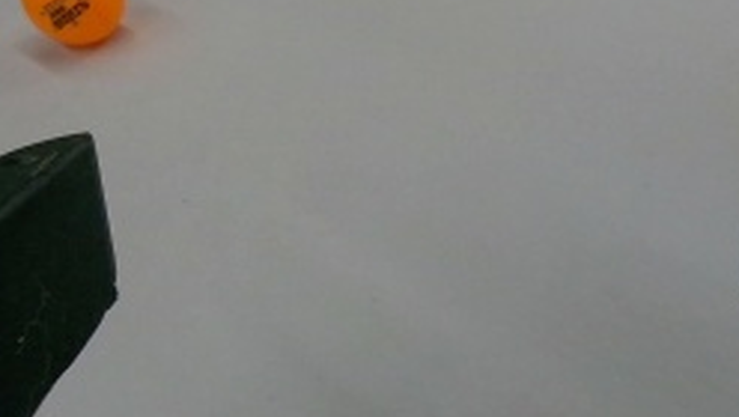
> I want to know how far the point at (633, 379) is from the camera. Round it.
6 inches
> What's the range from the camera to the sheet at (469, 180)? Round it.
8 inches
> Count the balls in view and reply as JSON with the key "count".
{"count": 1}
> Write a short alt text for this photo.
An orange ball with black printing sits on a plain pale surface, with a dark gripper finger at the left edge.
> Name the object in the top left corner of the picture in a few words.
orange ball with black printing
